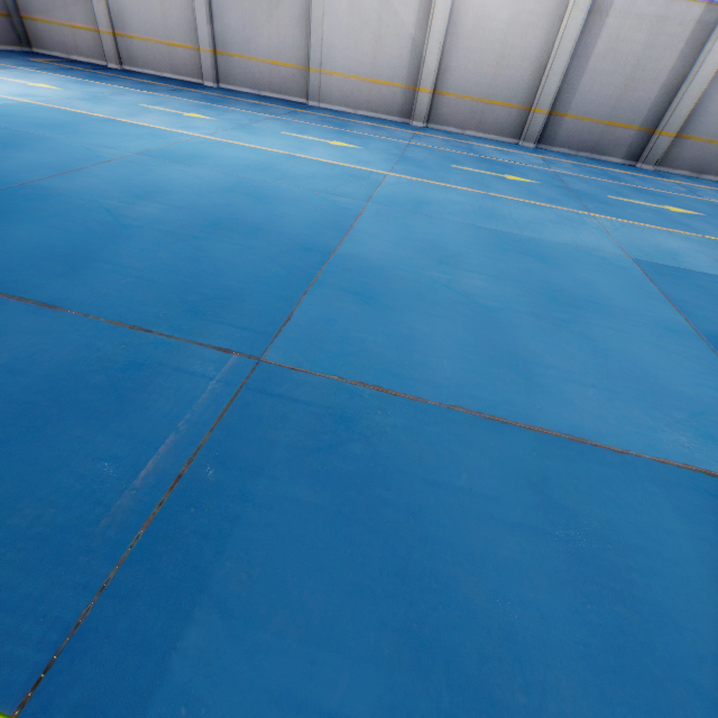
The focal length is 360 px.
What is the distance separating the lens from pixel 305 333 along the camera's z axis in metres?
2.92

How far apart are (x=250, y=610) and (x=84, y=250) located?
3.60m

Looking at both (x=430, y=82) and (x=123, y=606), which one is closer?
(x=123, y=606)

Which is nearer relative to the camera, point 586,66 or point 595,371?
point 595,371

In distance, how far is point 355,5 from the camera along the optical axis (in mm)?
11398

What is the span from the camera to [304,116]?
11.2 meters

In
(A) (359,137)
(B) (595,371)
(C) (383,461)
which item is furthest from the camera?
(A) (359,137)

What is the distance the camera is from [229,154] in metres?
6.73

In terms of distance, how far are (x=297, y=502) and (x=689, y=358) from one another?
3852 millimetres

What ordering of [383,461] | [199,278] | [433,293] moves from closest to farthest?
1. [383,461]
2. [199,278]
3. [433,293]

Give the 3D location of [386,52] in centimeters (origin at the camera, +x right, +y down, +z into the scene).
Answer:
(91, -1021, 1195)

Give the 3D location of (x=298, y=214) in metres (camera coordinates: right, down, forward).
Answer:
(-0.82, -1.96, 4.88)

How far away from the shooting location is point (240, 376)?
8.09 ft

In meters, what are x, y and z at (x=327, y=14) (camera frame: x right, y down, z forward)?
(-1.04, -11.22, 11.68)

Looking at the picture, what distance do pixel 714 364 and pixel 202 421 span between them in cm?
447

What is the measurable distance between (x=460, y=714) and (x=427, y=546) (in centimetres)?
59

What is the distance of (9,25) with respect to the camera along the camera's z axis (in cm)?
1364

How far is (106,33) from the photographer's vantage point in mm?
13305

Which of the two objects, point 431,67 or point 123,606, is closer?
point 123,606

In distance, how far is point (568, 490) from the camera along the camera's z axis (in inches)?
83.3

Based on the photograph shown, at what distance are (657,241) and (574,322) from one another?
4120 millimetres

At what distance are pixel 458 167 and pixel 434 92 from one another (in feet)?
19.8

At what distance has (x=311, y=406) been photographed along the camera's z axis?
2.35 meters
